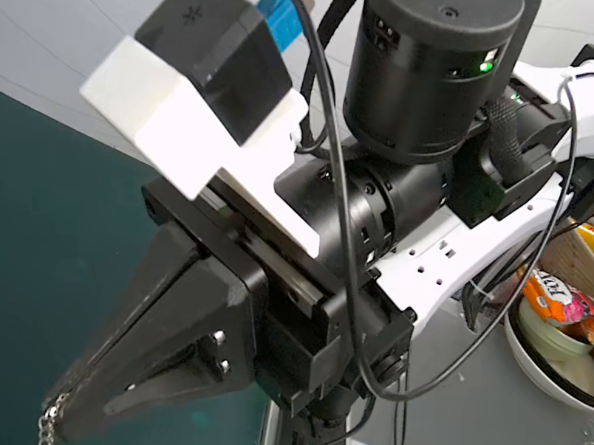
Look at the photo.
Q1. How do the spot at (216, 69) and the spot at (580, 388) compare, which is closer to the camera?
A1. The spot at (216, 69)

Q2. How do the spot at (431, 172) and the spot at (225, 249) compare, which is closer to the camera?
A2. The spot at (225, 249)

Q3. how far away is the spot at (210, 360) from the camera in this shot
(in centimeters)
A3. About 19 centimetres

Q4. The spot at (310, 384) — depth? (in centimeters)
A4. About 20 centimetres

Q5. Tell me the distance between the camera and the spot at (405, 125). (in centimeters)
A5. About 20 centimetres

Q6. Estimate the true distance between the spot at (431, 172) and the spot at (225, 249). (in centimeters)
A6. About 10 centimetres

